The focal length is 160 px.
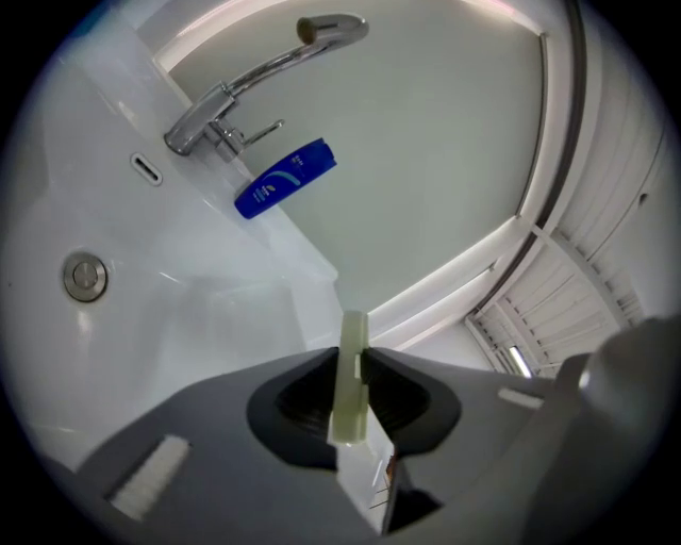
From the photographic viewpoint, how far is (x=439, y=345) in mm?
3057

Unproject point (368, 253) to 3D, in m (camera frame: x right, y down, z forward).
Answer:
(0.130, -0.081, 0.746)

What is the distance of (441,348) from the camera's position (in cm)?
301.3

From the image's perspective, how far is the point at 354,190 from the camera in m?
0.489

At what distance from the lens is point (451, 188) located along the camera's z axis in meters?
0.608

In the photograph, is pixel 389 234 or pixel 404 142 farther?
pixel 389 234

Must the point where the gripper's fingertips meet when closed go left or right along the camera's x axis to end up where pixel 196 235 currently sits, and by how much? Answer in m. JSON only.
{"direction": "left", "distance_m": 0.200}

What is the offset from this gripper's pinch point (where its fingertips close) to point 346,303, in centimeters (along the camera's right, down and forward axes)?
(2.6, 16.1, 91.8)

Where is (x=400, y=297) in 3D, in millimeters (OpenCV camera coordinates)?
(459, 205, 1184)

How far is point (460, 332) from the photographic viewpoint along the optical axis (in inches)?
119.05

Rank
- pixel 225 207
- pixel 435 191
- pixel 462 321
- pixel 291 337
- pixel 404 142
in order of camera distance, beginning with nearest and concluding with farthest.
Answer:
pixel 225 207 → pixel 291 337 → pixel 404 142 → pixel 435 191 → pixel 462 321

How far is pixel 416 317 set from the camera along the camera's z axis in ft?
6.332

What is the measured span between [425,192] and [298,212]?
1.679ft

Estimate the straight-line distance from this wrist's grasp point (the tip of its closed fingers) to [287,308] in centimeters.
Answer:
20.1

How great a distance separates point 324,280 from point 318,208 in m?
0.235

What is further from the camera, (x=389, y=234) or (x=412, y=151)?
(x=389, y=234)

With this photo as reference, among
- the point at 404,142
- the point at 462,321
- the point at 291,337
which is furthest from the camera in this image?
the point at 462,321

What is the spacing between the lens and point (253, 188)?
21.8 centimetres

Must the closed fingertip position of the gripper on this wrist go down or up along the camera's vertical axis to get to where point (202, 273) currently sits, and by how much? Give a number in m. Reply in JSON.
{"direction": "up", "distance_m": 0.050}

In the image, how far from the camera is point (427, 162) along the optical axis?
1.578 ft

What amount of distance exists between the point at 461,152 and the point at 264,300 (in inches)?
33.79

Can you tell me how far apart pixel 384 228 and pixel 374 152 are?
0.312 metres

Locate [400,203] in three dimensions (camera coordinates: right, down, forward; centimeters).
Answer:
(23.7, -26.8, 59.0)

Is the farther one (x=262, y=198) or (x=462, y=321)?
(x=462, y=321)

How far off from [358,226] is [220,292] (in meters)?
0.502

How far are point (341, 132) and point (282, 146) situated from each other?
15.8cm

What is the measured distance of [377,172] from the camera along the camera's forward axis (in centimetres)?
46.7
